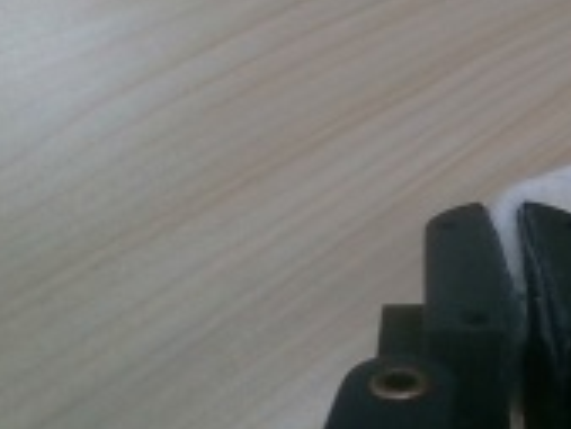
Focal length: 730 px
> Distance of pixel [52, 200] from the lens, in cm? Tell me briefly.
Pixel [52, 200] lies at roughly 18.9 centimeters from the camera.
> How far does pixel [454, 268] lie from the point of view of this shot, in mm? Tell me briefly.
The depth of pixel [454, 268] is 89 millimeters.
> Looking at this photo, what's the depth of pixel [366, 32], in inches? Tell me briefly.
The distance from the camera to pixel [366, 32] is 9.3 inches.
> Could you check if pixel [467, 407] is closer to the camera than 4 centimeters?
Nope
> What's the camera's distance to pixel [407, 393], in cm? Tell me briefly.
The distance between the lens and pixel [407, 393] is 7.1 centimeters.
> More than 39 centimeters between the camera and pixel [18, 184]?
Nope
